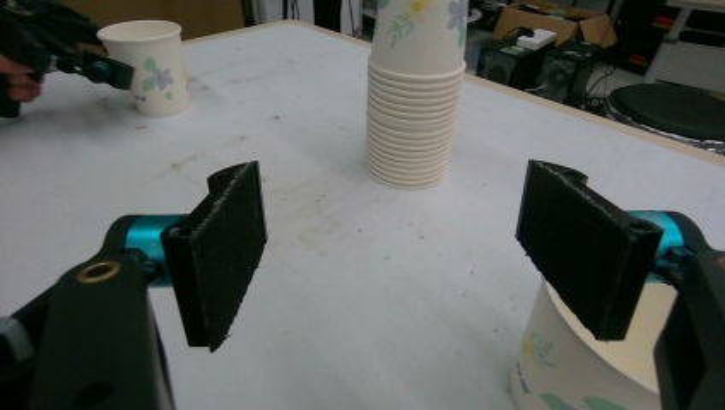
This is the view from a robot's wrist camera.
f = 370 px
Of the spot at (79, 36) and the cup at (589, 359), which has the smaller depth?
the cup at (589, 359)
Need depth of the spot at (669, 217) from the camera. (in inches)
3.3 in
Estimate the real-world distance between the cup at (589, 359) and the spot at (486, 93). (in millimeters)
397 mm
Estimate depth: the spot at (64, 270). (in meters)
0.235 m
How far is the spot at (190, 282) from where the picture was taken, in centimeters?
6.9 cm
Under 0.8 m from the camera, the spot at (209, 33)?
no
